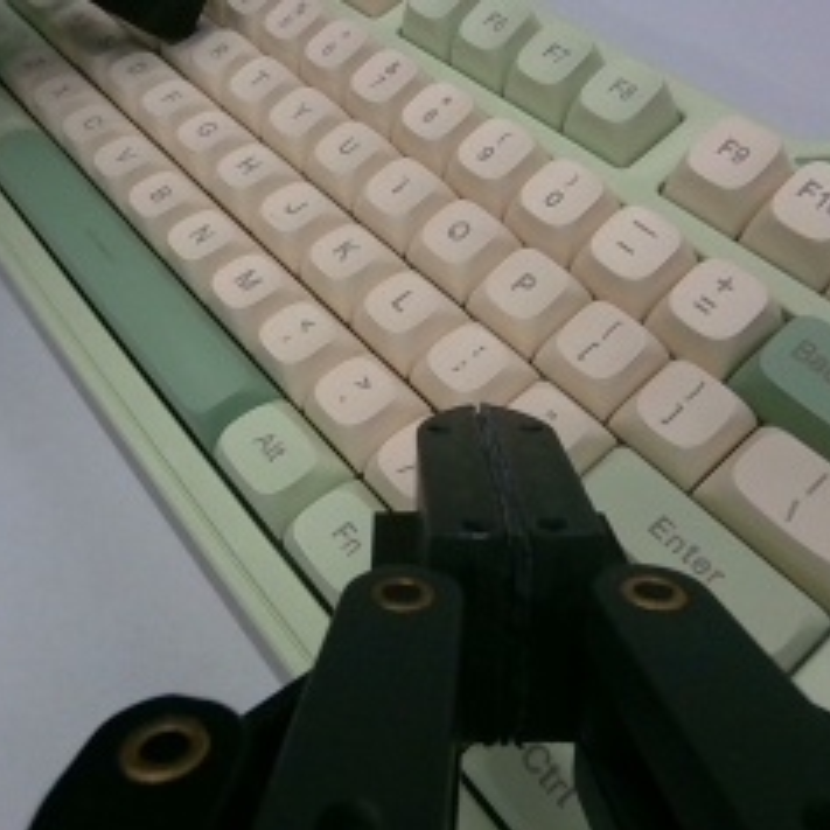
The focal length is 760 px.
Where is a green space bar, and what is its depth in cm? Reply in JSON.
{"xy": [204, 376], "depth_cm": 14.9}
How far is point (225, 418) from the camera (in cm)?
14.3
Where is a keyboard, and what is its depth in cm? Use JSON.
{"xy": [358, 215], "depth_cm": 16.7}
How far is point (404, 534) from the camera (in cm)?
8.3
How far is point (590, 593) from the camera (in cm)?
6.9
